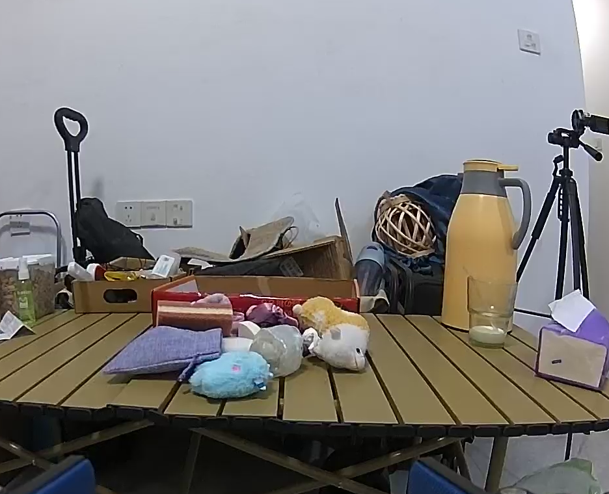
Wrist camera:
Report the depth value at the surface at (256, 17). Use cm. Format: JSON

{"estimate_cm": 151.2}

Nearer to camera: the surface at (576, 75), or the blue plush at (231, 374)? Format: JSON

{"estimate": "blue plush at (231, 374)"}

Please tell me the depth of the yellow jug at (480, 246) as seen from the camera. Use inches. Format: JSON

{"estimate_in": 32.5}

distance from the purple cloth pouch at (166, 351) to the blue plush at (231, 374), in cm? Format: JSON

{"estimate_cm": 9.6}

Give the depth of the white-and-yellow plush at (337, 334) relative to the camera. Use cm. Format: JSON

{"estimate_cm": 59.4}

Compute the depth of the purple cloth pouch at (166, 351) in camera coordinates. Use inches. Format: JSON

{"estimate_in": 21.1}

